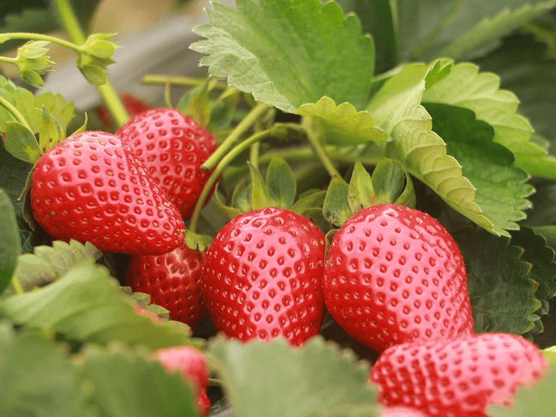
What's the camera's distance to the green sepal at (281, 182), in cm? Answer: approximately 20 centimeters
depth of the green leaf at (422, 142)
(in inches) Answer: approximately 7 inches
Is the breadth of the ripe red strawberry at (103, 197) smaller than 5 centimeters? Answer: yes
